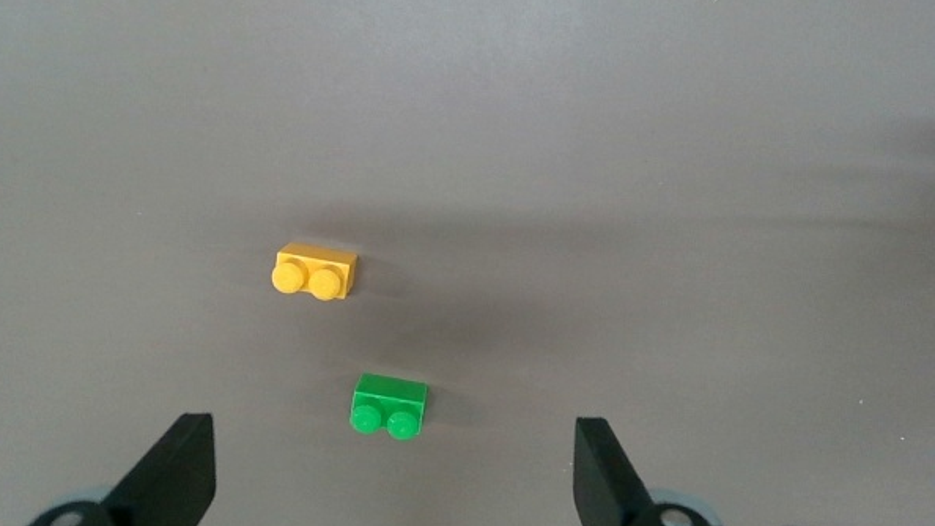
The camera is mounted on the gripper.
Q: In the image, to move the yellow block @ (x=321, y=271) to the green brick @ (x=388, y=403), is the direction down or up?
A: down
Q: Is the green brick @ (x=388, y=403) to be moved right or left in the image to line up with the gripper, which stays still?
A: right
Q: Determine whether the gripper lies to the right or left of the yellow block @ (x=321, y=271) in image coordinates.
A: right
